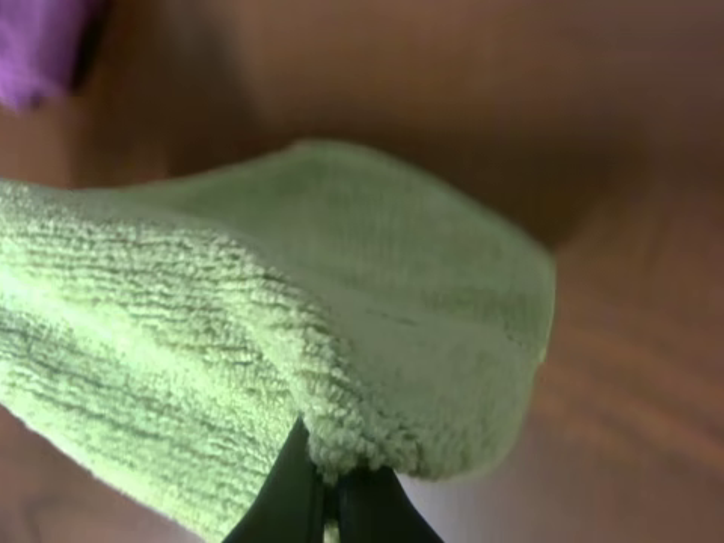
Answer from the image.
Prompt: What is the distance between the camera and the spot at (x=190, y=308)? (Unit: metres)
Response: 0.119 metres

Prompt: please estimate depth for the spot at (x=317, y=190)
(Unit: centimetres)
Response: 28.1 centimetres

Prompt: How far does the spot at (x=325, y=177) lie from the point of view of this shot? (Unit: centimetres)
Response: 29.0 centimetres

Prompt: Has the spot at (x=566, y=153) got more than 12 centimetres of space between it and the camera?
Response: yes

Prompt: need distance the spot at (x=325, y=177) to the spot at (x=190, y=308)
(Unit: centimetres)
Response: 18.4 centimetres

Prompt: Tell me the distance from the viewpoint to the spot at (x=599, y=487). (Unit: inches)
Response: 9.6 inches

